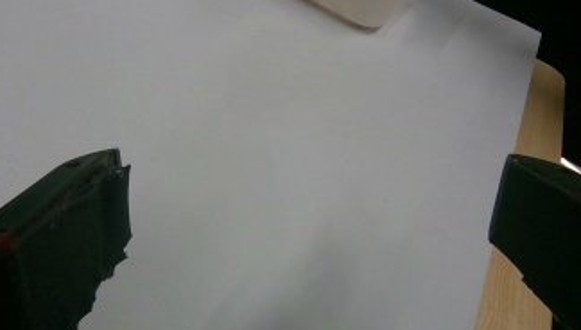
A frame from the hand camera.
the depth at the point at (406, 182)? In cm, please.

About 22cm.

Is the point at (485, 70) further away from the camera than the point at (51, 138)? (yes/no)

Yes.

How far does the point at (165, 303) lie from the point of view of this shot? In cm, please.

About 14cm.

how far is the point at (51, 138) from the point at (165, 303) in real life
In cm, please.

About 9cm.

